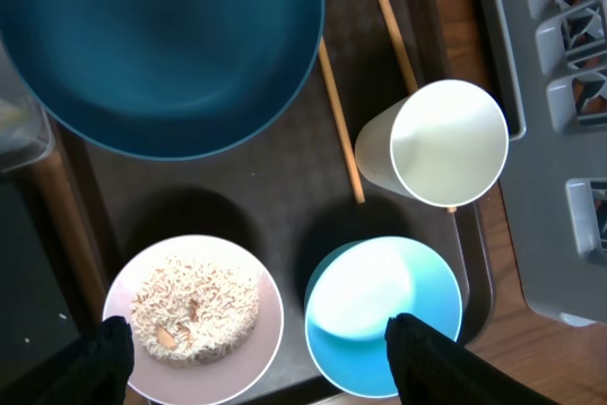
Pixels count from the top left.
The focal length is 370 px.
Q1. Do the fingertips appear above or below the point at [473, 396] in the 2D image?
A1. above

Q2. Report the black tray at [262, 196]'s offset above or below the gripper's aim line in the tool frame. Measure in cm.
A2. down by 5.0 cm

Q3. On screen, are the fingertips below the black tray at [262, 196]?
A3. yes

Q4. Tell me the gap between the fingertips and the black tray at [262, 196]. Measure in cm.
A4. 20.0 cm

